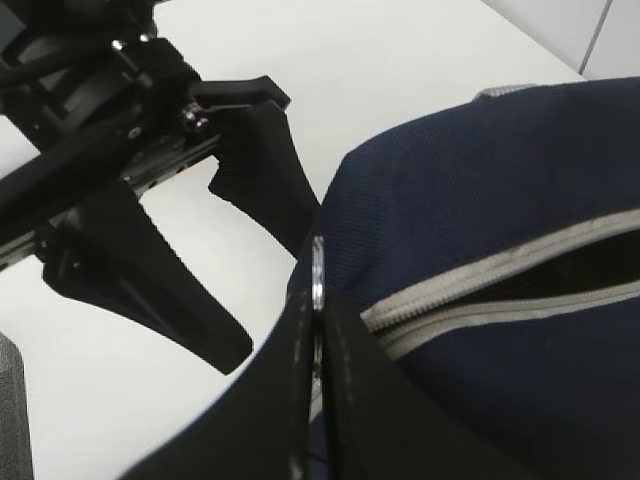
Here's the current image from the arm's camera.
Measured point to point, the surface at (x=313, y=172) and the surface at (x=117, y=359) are 23.9cm apart.
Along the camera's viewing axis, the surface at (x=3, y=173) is 52.2cm out.
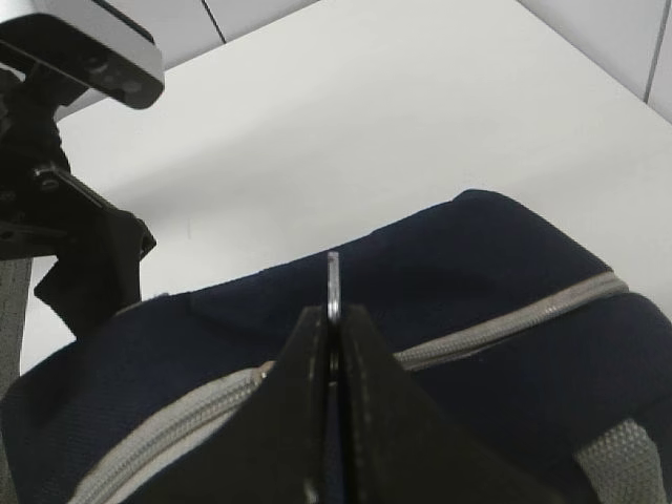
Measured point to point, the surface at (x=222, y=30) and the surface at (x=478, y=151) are 43.1cm apart.
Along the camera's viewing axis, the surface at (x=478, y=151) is 48.2cm out.
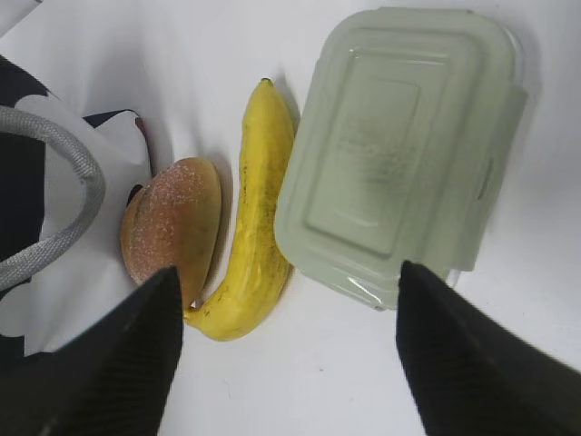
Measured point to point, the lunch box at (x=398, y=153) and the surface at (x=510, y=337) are 14.0cm apart.
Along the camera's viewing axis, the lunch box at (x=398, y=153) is 21.5cm out.
